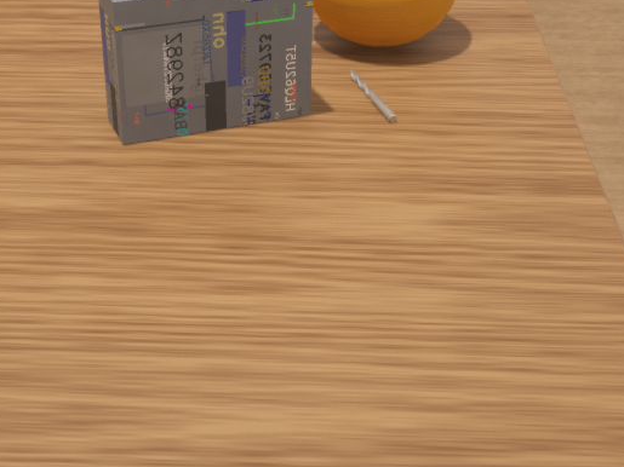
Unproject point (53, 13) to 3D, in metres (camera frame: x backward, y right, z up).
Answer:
(-0.642, -0.143, 0.122)

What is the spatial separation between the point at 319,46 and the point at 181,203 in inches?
6.88

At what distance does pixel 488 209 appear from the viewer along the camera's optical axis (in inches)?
18.51

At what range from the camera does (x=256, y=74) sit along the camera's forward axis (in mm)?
518

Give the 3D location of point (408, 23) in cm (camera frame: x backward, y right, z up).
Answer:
(-57.8, 4.8, 10.4)

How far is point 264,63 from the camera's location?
0.517 m

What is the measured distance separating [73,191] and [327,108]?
0.134 m

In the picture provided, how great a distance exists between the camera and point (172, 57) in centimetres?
49.8

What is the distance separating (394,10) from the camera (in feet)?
1.872

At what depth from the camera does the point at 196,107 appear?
51.5 cm

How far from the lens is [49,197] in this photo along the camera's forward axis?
1.544 ft

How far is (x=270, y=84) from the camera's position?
52.3 centimetres

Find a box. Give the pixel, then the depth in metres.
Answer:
(206, 48), 0.502 metres
